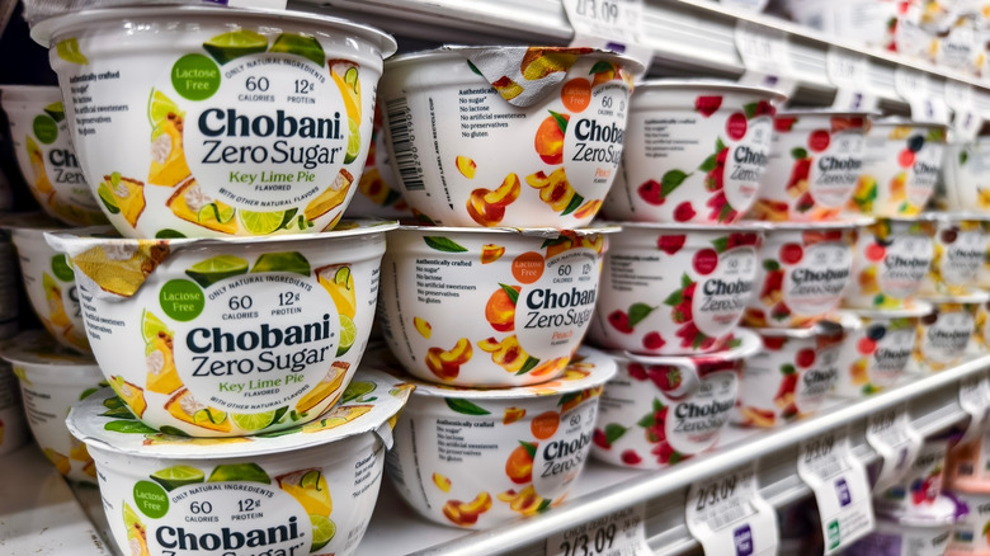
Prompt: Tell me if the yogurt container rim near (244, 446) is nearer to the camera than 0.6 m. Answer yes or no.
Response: yes

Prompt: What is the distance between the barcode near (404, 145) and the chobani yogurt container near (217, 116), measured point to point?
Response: about 0.087 m

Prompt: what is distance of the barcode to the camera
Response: about 0.325 m

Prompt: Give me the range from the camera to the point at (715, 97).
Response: about 0.363 m

